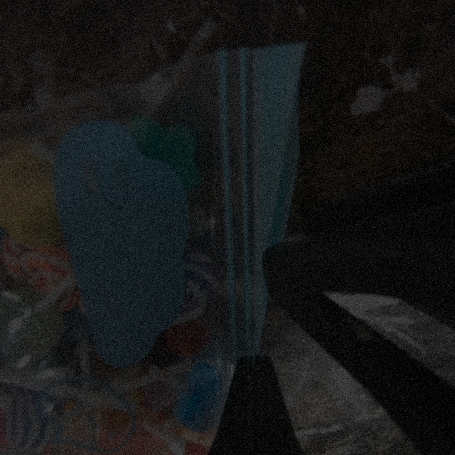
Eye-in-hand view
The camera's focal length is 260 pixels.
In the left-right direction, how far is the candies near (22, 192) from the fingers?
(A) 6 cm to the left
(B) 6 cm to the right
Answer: A
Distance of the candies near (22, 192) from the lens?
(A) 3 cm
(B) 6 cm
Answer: B
